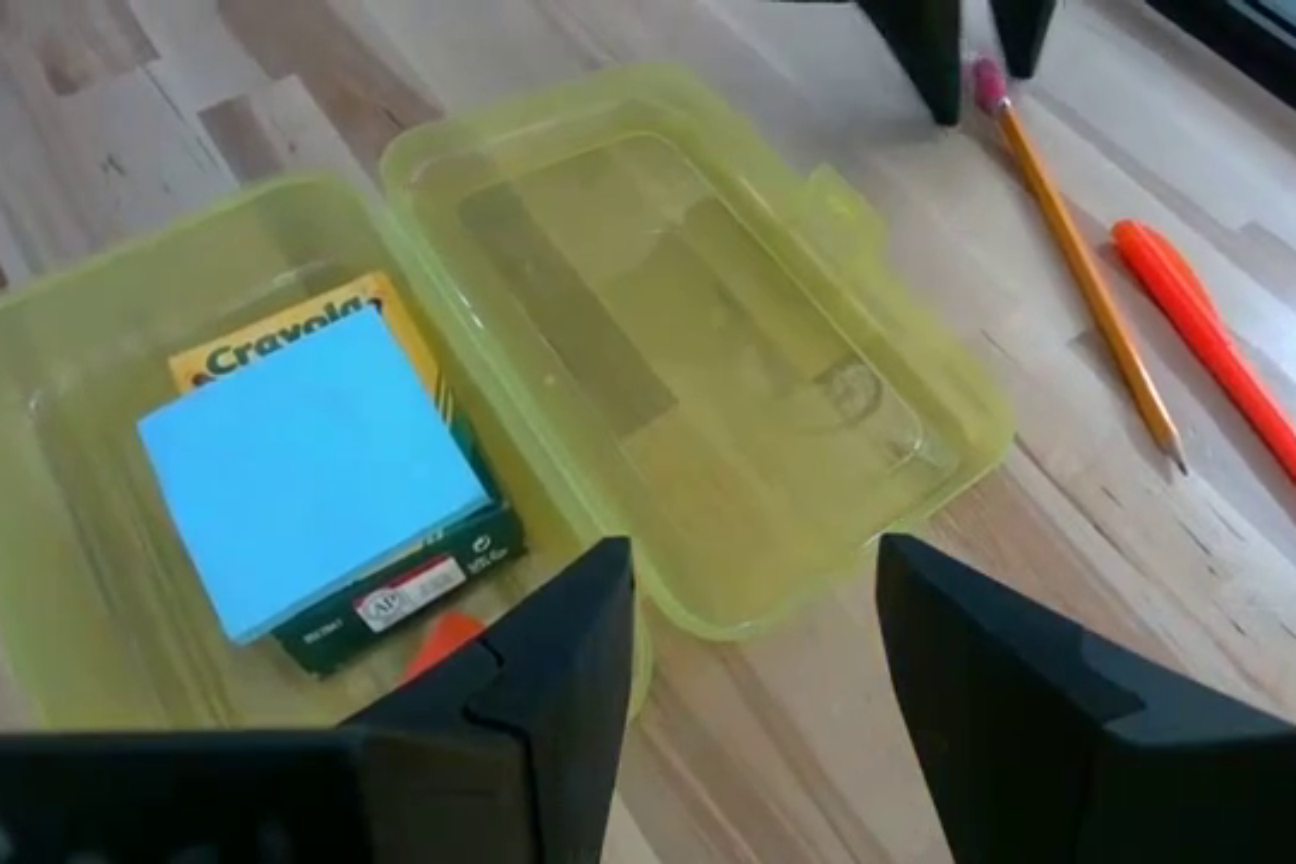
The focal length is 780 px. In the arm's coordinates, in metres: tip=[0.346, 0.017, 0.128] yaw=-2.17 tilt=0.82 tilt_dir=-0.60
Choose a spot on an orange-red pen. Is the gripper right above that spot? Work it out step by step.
Orange-red pen: pixel (1232, 373)
Where the gripper would land: (726, 704)
Offset right in the picture ≈ 0.189 m
Offset up in the picture ≈ 0.117 m
Picture right, in the arm's axes = (cos(yaw), sin(yaw)) = (cos(-2.17), sin(-2.17)) = (-0.564, -0.826)
Picture up, in the arm's axes = (-sin(yaw), cos(yaw)) = (0.826, -0.564)
Move = offset right × picture right + offset up × picture up = 0.189 × (-0.564, -0.826) + 0.117 × (0.826, -0.564) = (-0.010, -0.222) m
New position = tip + move = (0.346, 0.017) + (-0.010, -0.222) = (0.336, -0.205) m
Length of the move = √((-0.010)² + (-0.222)²) = 0.222 m
Lined up (within 0.02 m)? 0.222 ≥ 0.02, so no
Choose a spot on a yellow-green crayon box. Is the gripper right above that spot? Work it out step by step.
Yellow-green crayon box: pixel (274, 344)
Where the gripper would land: (726, 704)
Offset right in the picture ≈ -0.143 m
Offset up in the picture ≈ 0.103 m
Picture right, in the arm's axes = (cos(yaw), sin(yaw)) = (cos(-2.17), sin(-2.17)) = (-0.564, -0.826)
Picture up, in the arm's axes = (-sin(yaw), cos(yaw)) = (0.826, -0.564)
Move = offset right × picture right + offset up × picture up = -0.143 × (-0.564, -0.826) + 0.103 × (0.826, -0.564) = (0.166, 0.060) m
New position = tip + move = (0.346, 0.017) + (0.166, 0.060) = (0.512, 0.077) m
Length of the move = √(0.166² + 0.060²) = 0.177 m
Lined up (within 0.02 m)? 0.177 ≥ 0.02, so no
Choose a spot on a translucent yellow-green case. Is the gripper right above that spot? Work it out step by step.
Translucent yellow-green case: pixel (704, 337)
Where the gripper would land: (726, 704)
Offset right in the picture ≈ -0.006 m
Offset up in the picture ≈ 0.131 m
Picture right, in the arm's axes = (cos(yaw), sin(yaw)) = (cos(-2.17), sin(-2.17)) = (-0.564, -0.826)
Picture up, in the arm's axes = (-sin(yaw), cos(yaw)) = (0.826, -0.564)
Move = offset right × picture right + offset up × picture up = -0.006 × (-0.564, -0.826) + 0.131 × (0.826, -0.564) = (0.112, -0.069) m
New position = tip + move = (0.346, 0.017) + (0.112, -0.069) = (0.458, -0.052) m
Length of the move = √(0.112² + (-0.069)²) = 0.132 m
Lined up (within 0.02 m)? 0.132 ≥ 0.02, so no
